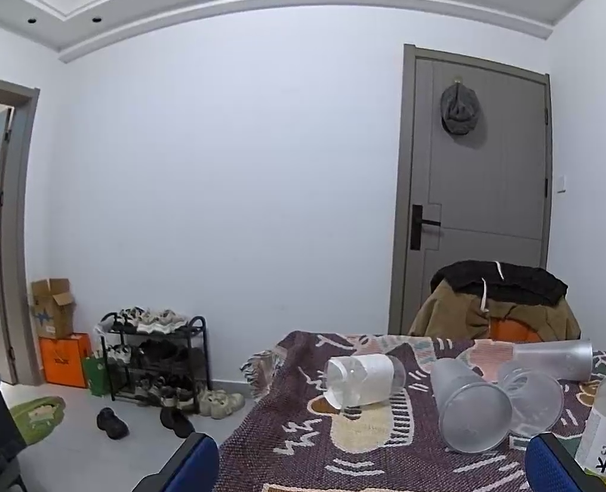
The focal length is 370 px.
**How distant is the surface at 67,466 from the white label located at 369,384 (meters)?**
1.59

**between the surface at 565,278 and the white label located at 369,384 which is further from camera**
surface at 565,278

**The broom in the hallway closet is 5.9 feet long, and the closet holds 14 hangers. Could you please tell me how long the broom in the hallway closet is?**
The broom in the hallway closet is 5.9 feet long.

**what depth is the surface at 67,466 at
[meters]**
1.19

**At what distance from the camera does the surface at 335,53 appear (meters)?**
1.84

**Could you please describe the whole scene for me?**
This is a white-walled room with a table covered by a patterned, fringed cloth, on which several translucent containers are lying on their sides. Behind the table are a chair with clothing draped over it and a closed door with a cap hanging on it. To the left, a rack full of shoes stands near some boxes, with more shoes on the floor.

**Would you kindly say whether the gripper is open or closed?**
The gripper is open.

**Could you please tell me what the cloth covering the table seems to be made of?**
Woven fabric

